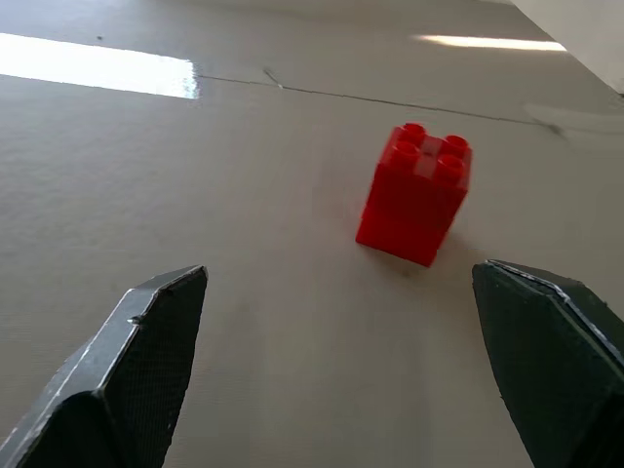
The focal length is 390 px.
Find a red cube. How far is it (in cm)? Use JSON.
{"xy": [416, 191], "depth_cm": 14.3}
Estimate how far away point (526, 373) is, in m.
0.075
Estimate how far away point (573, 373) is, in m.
0.063
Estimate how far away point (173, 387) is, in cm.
7.7
